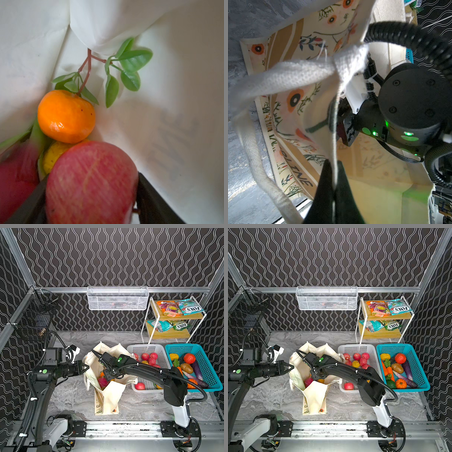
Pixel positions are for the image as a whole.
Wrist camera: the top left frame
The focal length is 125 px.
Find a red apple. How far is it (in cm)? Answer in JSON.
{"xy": [90, 189], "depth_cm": 6.9}
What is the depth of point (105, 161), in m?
0.079
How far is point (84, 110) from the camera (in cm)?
13.1
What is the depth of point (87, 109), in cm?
13.3
